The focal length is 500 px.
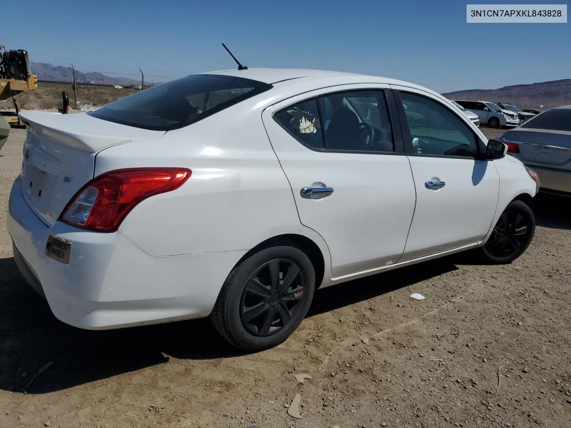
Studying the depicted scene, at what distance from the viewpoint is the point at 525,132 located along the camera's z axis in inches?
277

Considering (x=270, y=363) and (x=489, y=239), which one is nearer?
(x=270, y=363)

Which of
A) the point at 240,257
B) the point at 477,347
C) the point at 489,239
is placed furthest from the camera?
the point at 489,239

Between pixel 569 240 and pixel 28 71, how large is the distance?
62.8ft

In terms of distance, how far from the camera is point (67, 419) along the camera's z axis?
241cm

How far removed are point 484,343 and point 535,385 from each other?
49 cm

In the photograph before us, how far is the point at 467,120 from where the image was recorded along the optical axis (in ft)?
13.8

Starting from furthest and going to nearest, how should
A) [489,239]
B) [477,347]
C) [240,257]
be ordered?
[489,239], [477,347], [240,257]

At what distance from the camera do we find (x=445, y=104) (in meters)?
4.04

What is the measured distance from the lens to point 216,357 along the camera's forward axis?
3035 mm

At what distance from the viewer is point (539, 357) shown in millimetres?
3262

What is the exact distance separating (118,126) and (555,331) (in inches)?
131

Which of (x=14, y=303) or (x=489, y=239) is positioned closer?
(x=14, y=303)

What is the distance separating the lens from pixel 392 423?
254 cm

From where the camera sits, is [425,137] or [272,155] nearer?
[272,155]

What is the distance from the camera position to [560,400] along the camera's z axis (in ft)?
9.21

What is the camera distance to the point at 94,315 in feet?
7.97

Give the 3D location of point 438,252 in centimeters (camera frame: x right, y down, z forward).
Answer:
(127, 32, 412)

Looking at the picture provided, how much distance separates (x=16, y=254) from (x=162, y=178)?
1265mm

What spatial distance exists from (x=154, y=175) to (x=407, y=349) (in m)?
1.99

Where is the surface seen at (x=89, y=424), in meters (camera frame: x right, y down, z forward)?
(-0.95, 1.01, 2.39)

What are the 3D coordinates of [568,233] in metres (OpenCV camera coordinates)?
(3.66, 0.26, 6.41)

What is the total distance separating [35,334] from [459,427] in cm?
256
